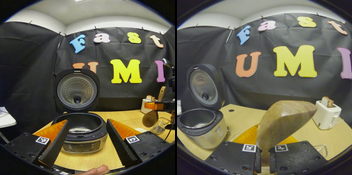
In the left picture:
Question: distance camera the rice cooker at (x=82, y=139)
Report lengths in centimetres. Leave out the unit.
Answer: 16

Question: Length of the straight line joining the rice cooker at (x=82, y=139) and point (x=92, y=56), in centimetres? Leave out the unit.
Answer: 89

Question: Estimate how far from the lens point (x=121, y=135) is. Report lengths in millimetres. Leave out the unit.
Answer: 76

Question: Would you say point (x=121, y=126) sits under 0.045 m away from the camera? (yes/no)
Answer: no

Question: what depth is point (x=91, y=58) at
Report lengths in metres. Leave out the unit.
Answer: 0.84

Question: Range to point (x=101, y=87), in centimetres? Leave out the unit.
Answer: 80

